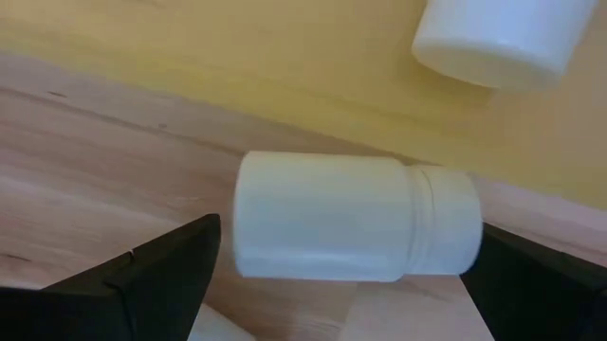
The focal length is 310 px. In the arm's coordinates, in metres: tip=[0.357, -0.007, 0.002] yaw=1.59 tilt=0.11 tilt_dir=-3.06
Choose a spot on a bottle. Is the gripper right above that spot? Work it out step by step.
Bottle: at (356, 218)
Going straight down, the gripper lands at: (334, 224)
Error right in the picture ≈ 0.003 m
Error up in the picture ≈ 0.013 m
Picture right, in the arm's axes = (cos(yaw), sin(yaw)) = (cos(1.59), sin(1.59)) = (-0.019, 1.000)
Picture up, in the arm's axes = (-sin(yaw), cos(yaw)) = (-1.000, -0.019)
Move = error right × picture right + error up × picture up = 0.003 × (-0.019, 1.000) + 0.013 × (-1.000, -0.019) = (-0.013, 0.003) m
New position = tip + move = (0.357, -0.007) + (-0.013, 0.003) = (0.344, -0.004) m
Distance to move = √((-0.013)² + 0.003²) = 0.013 m
Lined up (within 0.02 m)? 0.013 < 0.02, so yes
